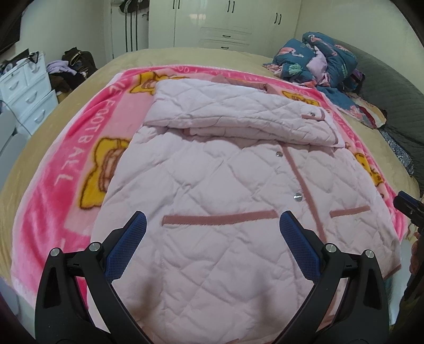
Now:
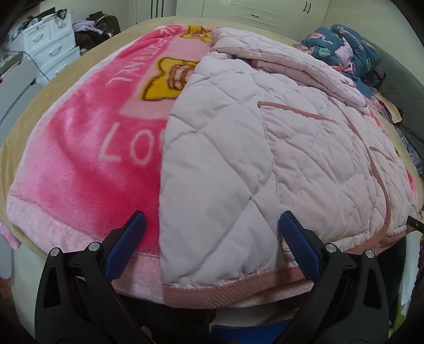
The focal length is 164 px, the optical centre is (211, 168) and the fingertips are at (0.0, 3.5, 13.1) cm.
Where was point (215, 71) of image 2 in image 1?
[128, 175]
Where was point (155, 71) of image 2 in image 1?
[90, 165]
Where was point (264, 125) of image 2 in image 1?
[162, 252]
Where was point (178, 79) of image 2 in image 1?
[108, 175]
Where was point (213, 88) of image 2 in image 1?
[123, 204]
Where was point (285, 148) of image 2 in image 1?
[173, 280]
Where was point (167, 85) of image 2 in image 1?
[98, 185]
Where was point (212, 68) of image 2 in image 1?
[128, 168]
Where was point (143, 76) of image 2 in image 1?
[81, 173]
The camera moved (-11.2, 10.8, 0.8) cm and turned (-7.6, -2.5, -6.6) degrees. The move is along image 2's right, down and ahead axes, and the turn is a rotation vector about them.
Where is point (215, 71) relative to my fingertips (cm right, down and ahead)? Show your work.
In image 1: (128, 175)
Lens distortion: too large to triangulate
Depth ≈ 20.8 cm
Right of the camera ≈ 0.5 cm
Down from the camera ≈ -14.1 cm
From the fingertips = (right, down, depth) - fingertips = (0.5, -14.1, 20.8) - (0.0, 3.5, 13.1) = (0.5, -17.6, 7.7) cm
If I closed now, would that point be between the fingertips? no
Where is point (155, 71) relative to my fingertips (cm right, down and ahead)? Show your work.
In image 1: (90, 165)
Lens distortion: too large to triangulate
Depth ≈ 24.1 cm
Right of the camera ≈ -10.0 cm
Down from the camera ≈ -17.2 cm
From the fingertips = (right, down, depth) - fingertips = (-10.0, -17.2, 24.1) - (0.0, 3.5, 13.1) = (-10.0, -20.7, 11.0) cm
If I closed now, would that point be between the fingertips? no
